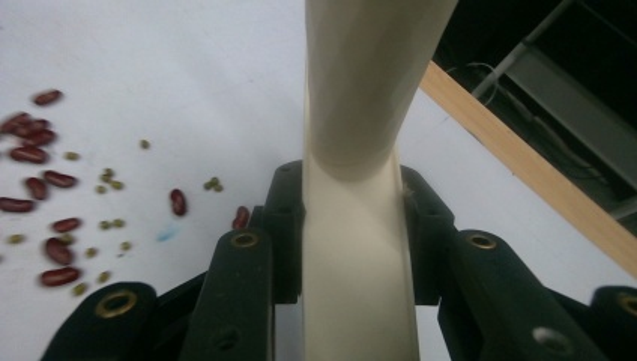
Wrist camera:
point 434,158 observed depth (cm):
27.9
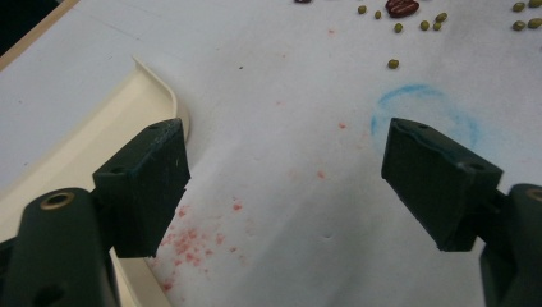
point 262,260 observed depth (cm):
12.8
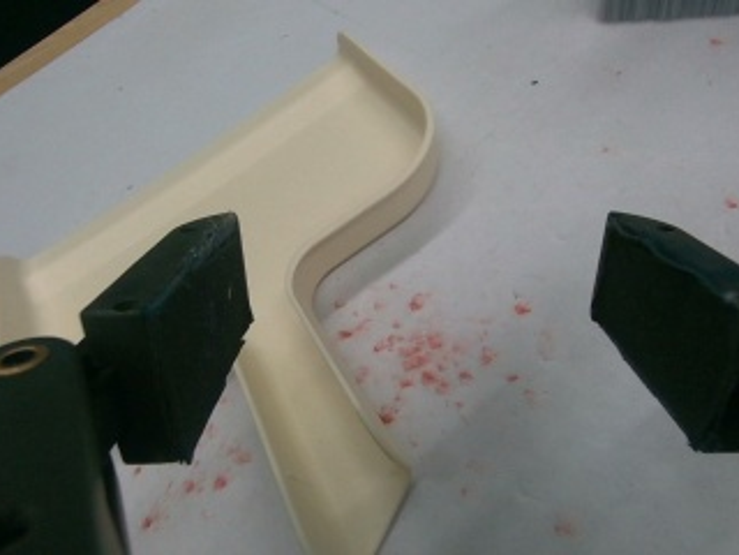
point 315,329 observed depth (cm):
14.6
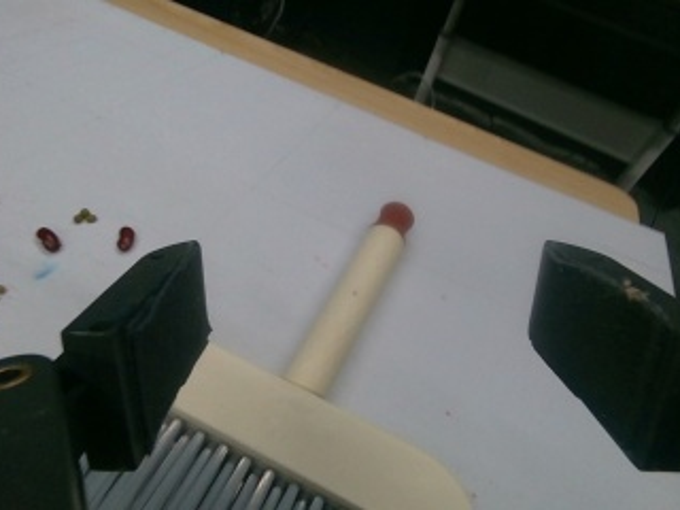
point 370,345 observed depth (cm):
23.3
